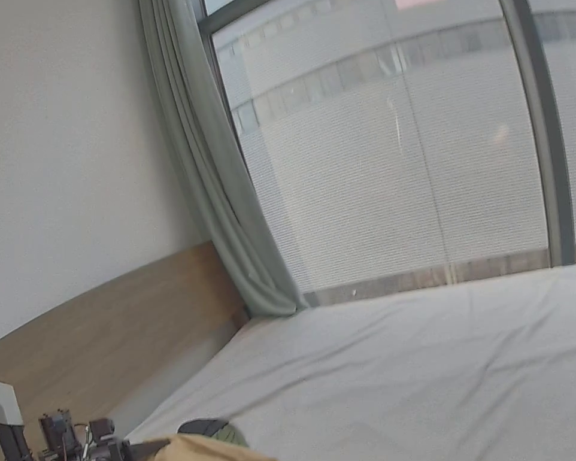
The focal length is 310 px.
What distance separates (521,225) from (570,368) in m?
0.895

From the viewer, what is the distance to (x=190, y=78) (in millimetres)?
1540

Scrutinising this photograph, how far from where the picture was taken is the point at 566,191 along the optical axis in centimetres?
93.2

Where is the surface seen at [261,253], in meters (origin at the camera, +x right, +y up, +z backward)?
(-0.129, -0.110, -1.577)

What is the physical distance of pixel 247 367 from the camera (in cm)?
109.0

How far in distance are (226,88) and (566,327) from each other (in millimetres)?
1864

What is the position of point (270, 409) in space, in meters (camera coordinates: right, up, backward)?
(-0.072, -0.475, -0.772)

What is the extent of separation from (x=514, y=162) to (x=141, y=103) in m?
1.798

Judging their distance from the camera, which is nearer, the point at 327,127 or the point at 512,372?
the point at 512,372

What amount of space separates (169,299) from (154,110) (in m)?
0.992

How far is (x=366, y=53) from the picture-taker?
54.39 inches

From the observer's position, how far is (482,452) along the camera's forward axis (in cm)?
35.6

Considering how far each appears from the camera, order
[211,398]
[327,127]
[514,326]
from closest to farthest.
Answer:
[514,326]
[211,398]
[327,127]

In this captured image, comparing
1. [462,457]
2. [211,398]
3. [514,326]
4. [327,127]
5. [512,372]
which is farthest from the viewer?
[327,127]

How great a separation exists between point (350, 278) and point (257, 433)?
0.996 m

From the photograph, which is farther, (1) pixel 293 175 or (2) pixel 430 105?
(1) pixel 293 175

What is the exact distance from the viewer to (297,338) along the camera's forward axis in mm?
1204

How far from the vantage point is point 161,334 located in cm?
125.9

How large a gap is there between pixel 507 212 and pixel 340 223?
2.603 feet

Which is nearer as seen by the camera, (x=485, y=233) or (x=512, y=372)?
(x=512, y=372)

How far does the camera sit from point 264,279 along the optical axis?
1.576 meters

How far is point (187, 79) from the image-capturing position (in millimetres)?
1554

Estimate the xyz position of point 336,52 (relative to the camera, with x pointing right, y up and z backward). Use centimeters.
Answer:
(18.1, 85.2, -144.5)
